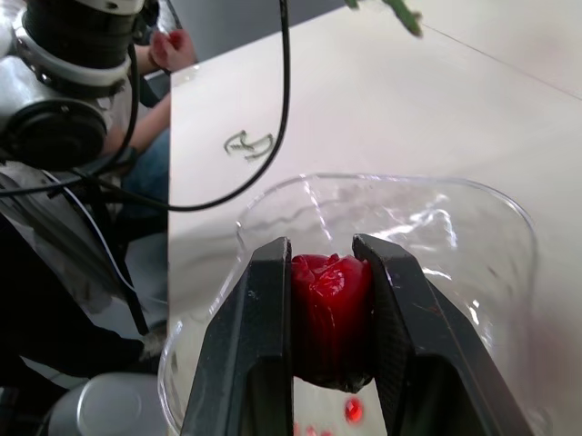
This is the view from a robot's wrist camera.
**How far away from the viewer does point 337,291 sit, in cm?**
The estimated depth of point 337,291 from the camera is 7.2 cm.

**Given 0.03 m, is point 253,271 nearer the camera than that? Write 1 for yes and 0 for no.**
0

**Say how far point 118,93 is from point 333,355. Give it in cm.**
Measured in 3D, the distance from point 118,93 to point 333,355 is 25.7 cm.

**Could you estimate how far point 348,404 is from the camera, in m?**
From the lens, point 348,404 is about 0.184 m away.

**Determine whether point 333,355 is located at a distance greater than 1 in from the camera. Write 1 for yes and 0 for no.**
1

